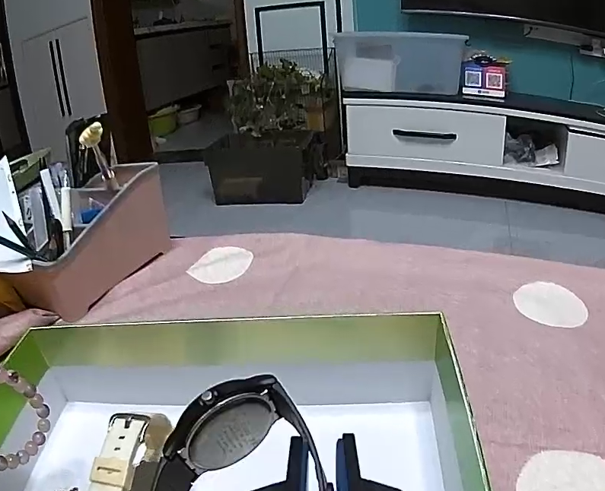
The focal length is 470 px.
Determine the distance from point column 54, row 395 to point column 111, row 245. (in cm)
Around 19.1 cm.

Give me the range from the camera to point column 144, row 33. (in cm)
Around 276.0 cm.

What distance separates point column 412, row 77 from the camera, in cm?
Around 164.1 cm.

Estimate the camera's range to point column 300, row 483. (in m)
Around 0.090 m.

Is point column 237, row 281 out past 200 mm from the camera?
Yes.

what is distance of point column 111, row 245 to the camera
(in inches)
Around 17.9 in.

